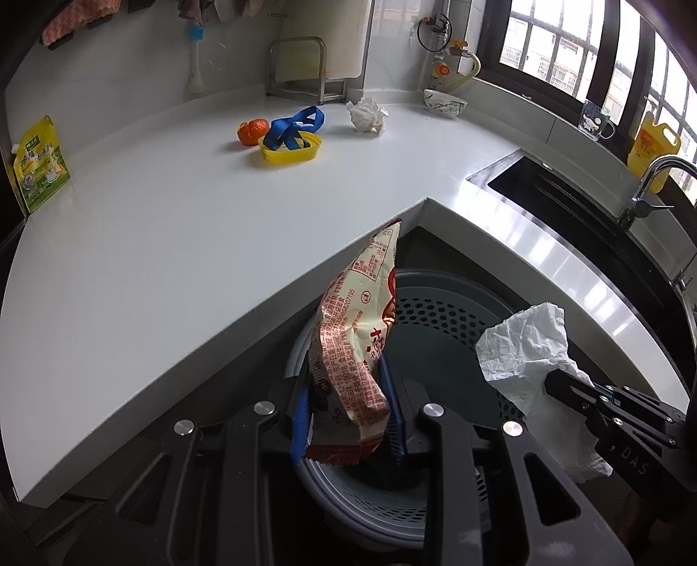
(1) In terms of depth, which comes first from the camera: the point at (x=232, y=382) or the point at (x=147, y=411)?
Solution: The point at (x=147, y=411).
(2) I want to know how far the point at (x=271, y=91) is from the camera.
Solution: 0.532 metres.
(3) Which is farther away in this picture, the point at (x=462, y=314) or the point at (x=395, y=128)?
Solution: The point at (x=395, y=128).
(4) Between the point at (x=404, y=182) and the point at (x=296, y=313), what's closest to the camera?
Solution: The point at (x=296, y=313).
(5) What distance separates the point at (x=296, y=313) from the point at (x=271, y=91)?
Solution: 0.660 metres.
